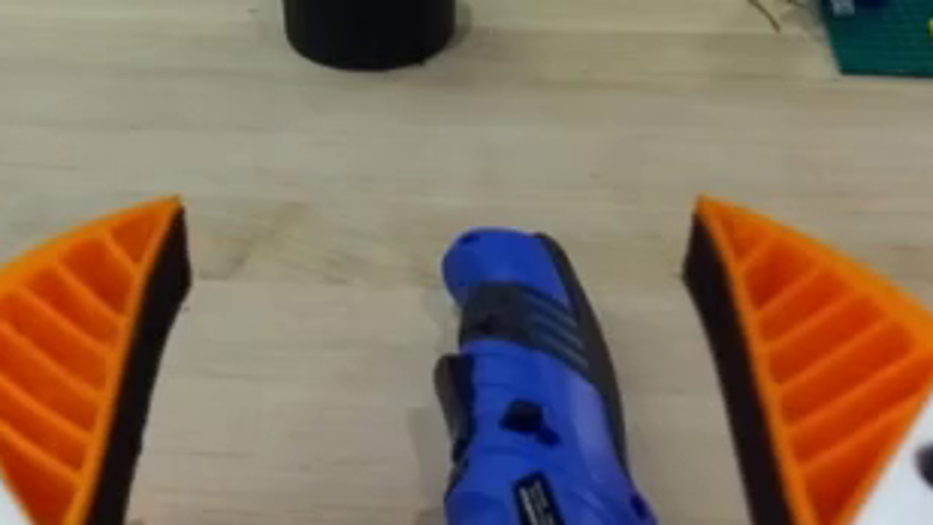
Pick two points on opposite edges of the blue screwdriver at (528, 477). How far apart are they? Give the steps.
Real size ≈ 5.0 cm
Endpoints: (448, 483), (629, 470)
Apparent size = sqrt((629 - 448)^2 + (483 - 470)^2) = 181 px
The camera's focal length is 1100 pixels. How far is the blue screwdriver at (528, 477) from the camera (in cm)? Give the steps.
Depth = focal length * real size / apparent size = 1100 * 5.0 / 181 = 30.4 cm
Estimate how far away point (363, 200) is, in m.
0.446
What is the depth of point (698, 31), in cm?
54.7
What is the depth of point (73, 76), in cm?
51.5
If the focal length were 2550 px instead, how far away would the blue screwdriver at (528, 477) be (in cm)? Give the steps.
Depth = focal length * real size / apparent size = 2550 * 5.0 / 181 = 70.4 cm
